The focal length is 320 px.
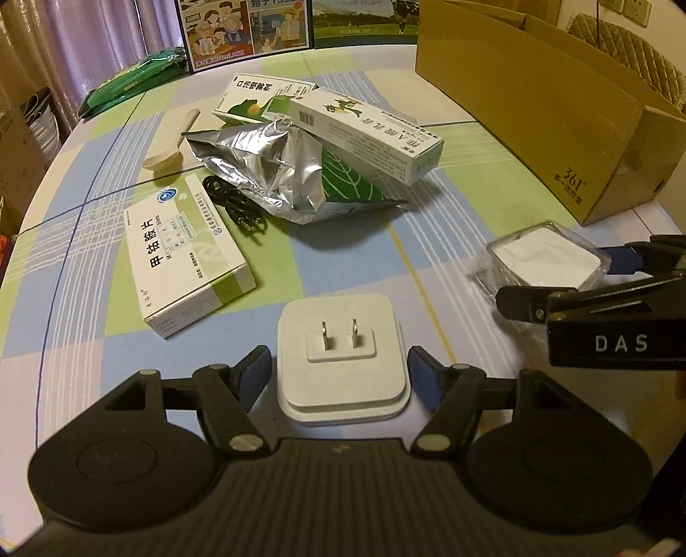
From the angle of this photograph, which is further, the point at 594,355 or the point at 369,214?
the point at 369,214

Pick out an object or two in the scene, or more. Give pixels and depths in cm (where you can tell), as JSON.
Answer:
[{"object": "white plug adapter", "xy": [341, 343], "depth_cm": 14.1}, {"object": "black cable", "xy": [234, 206]}, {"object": "medicine box", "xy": [185, 257], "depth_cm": 18.3}, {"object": "long white carton", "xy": [369, 133], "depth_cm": 20.5}, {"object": "foil bag", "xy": [275, 172], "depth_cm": 22.3}, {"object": "spoon", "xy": [164, 160], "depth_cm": 26.1}]

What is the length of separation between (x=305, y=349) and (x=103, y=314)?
0.546ft

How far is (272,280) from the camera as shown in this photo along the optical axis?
203 mm

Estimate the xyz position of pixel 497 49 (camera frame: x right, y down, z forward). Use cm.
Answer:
(15.9, -22.8, 23.7)

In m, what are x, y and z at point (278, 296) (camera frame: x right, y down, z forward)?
(-0.038, 0.014, 0.196)

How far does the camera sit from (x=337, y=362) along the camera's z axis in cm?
13.7

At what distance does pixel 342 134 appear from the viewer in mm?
221

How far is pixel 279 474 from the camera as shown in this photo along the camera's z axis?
0.168 ft

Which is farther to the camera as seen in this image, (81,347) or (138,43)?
(138,43)

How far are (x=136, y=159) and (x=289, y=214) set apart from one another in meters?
0.245

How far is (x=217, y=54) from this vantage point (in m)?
0.432

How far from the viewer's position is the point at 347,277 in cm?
20.3

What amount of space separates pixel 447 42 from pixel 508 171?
19.2cm

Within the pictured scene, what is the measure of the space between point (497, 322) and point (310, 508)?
0.562 feet

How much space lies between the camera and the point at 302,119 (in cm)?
24.3

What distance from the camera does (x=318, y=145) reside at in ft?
0.702

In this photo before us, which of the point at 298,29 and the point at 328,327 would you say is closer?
the point at 328,327
